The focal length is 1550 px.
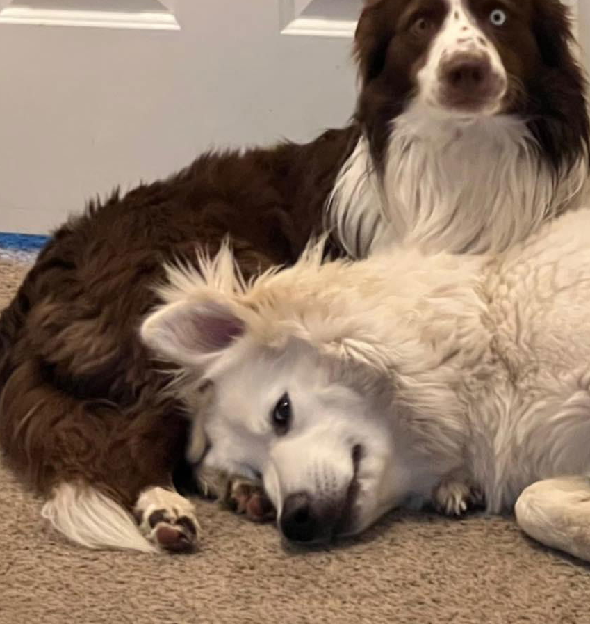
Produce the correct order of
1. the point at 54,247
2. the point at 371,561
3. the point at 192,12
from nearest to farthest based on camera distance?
the point at 371,561, the point at 54,247, the point at 192,12

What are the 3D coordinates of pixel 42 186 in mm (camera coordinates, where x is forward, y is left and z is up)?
(2989, 484, 240)

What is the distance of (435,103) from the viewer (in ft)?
6.87

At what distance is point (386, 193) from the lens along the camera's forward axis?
2234mm

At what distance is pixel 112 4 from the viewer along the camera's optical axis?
2.84 meters

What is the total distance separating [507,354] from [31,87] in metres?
1.29

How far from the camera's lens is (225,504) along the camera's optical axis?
6.87 feet

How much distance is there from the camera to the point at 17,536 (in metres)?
2.02

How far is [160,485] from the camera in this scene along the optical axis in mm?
2059

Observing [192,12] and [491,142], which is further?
[192,12]

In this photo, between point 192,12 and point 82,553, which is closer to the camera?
point 82,553

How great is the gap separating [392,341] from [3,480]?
0.59 meters

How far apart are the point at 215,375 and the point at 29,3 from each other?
1.14 meters

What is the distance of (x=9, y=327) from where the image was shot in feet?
7.42

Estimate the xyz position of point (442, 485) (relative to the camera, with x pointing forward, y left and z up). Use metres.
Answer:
(2.05, -0.20, -0.23)

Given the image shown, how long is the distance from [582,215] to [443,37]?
0.32 m

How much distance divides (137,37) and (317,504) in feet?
3.95

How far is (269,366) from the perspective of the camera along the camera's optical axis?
204cm

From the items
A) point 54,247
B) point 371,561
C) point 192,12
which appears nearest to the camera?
point 371,561

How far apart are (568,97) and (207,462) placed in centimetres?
72

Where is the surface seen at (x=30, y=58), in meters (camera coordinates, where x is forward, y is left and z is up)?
(2.92, 0.50, 0.47)

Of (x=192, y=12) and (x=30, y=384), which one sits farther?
(x=192, y=12)

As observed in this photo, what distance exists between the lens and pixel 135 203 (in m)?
2.30
